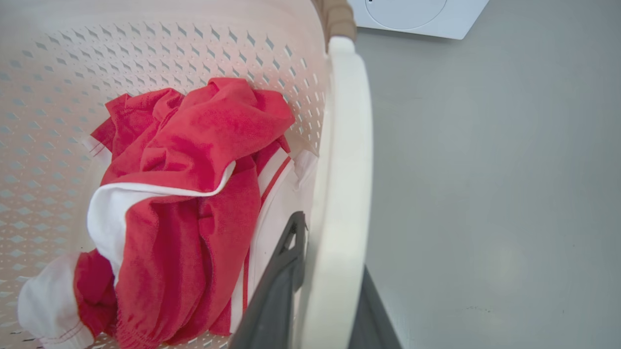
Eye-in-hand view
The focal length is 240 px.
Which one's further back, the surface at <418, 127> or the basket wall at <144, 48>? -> Looks like the surface at <418, 127>.
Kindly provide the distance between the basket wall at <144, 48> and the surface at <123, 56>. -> That's roughly 2.2 centimetres.
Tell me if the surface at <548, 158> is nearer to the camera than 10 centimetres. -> nope
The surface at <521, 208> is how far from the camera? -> The depth is 19.7 centimetres.
